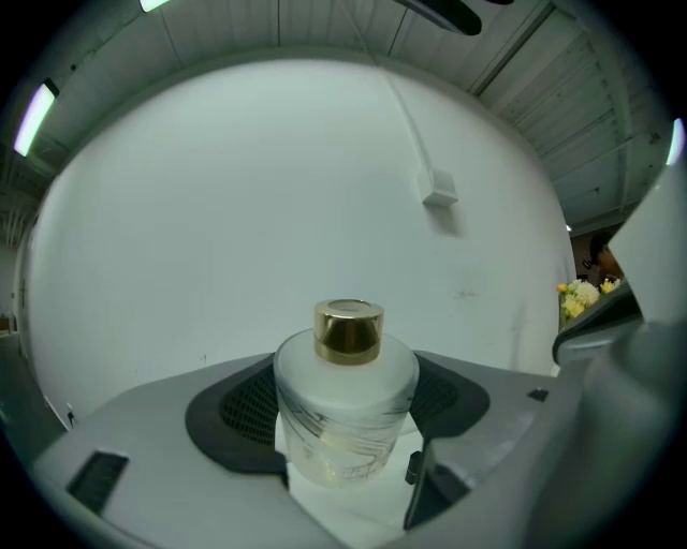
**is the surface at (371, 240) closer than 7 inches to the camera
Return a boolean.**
false

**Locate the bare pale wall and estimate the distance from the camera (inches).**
(269, 194), 11.5 inches

